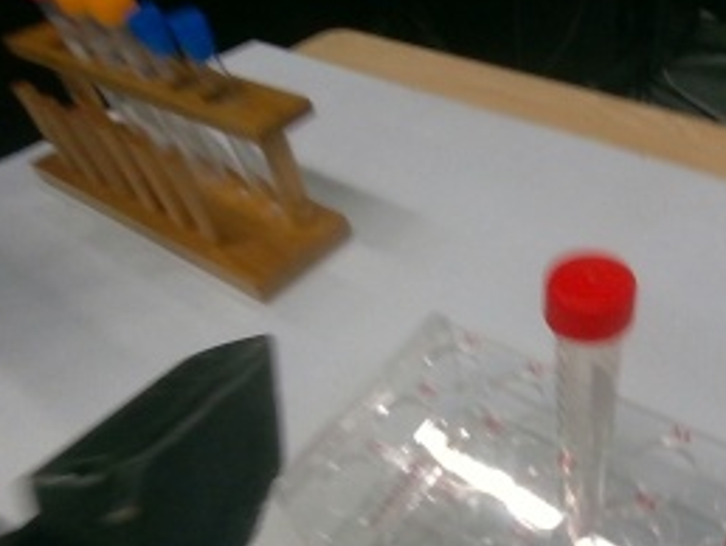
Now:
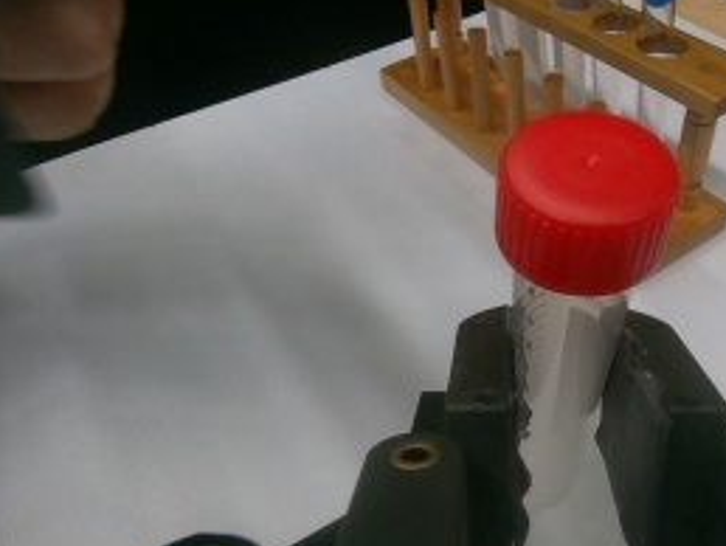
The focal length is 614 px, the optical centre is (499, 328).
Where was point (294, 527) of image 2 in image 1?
out of view
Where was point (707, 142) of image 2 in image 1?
[288, 166]
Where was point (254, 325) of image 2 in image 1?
out of view
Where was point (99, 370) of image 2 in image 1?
out of view
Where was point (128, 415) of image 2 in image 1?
out of view
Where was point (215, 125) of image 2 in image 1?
out of view
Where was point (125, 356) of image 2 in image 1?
out of view
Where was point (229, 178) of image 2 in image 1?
out of view
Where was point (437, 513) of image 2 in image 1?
on the gripper
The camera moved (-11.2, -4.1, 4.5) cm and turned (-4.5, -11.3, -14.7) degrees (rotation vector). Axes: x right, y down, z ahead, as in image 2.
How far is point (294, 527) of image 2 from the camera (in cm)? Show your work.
Same point in image 1: out of view, so can't triangulate
Depth by eye ~ 22.4 cm
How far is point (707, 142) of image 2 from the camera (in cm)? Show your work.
Same point in image 1: (288, 166)
Lens distortion: small
Without the rotation = (288, 166) rotated by (4.5, 11.3, 14.7) degrees = (464, 88)
Disparity in x = 464 - 707 = -243 px
Pixels from centre = 464 - 499 = -35 px
Depth = (focal length * move right - pixels from centre * move ahead) / disparity = (614 * (-11.2) - (-35) * 4.5) / (-243) = (-6876.8 - (-157.5)) / (-243) = -6719.3 / (-243) = 27.7 cm
